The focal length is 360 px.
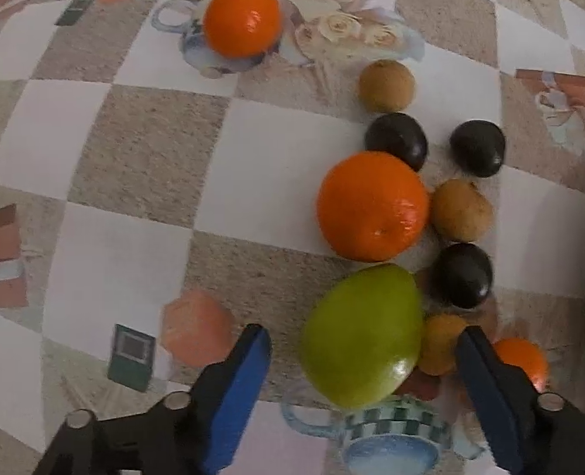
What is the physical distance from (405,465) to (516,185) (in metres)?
0.144

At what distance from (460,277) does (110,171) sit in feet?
0.507

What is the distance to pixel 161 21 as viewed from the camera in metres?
0.160

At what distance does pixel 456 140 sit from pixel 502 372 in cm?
10.5

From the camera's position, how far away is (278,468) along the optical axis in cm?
12.6

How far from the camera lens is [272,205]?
14.6 centimetres

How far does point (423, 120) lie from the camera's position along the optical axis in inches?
6.10

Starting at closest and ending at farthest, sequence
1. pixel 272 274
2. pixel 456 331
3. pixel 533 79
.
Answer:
pixel 456 331 → pixel 272 274 → pixel 533 79

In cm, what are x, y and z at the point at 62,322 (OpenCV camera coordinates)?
(-10.4, 3.6, 13.3)

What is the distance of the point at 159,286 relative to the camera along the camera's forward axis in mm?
138

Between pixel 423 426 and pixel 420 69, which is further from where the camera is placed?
pixel 420 69

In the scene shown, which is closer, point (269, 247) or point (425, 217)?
point (425, 217)

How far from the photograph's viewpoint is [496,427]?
69 mm

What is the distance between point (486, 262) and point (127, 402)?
0.520ft

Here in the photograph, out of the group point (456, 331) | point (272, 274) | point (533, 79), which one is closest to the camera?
point (456, 331)

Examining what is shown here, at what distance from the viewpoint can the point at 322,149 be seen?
0.151 meters

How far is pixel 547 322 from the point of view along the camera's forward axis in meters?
0.140

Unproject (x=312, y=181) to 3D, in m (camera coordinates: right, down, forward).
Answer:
(0.008, -0.023, 0.148)

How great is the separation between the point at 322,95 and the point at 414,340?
0.113 metres

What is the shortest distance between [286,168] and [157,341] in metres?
0.089

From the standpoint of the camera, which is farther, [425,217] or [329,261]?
[329,261]

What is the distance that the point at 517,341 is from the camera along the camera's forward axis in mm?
115

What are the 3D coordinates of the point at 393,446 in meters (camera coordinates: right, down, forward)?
(0.039, 0.089, 0.129)
